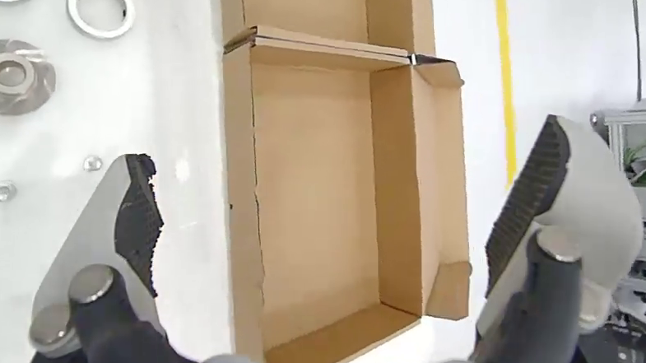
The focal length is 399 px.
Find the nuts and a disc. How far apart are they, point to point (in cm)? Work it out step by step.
Nuts: at (4, 190), depth ≈ 28.9 cm
Disc: at (12, 77), depth ≈ 28.7 cm
Offset in the image plane ≈ 8.4 cm
Depth offset = 28.9 − 28.7 = 0.2 cm
Distance = √(offset in the image plane² + depth offset²) = √(8.4² + 0.2²) = 8.4 cm
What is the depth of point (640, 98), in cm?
352.8
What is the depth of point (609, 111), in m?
2.75
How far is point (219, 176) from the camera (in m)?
0.39
